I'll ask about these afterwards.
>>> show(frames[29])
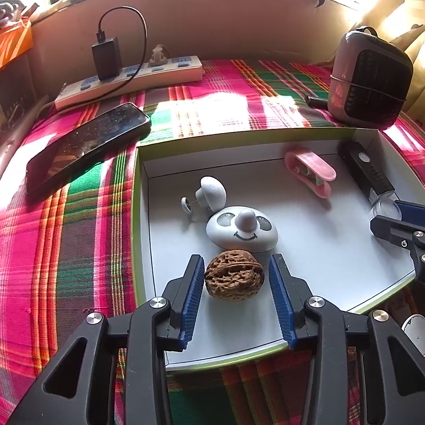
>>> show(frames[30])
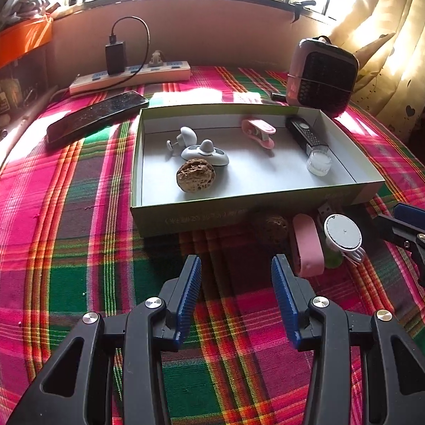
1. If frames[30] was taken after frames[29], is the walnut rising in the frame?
Yes
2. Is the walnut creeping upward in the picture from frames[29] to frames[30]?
Yes
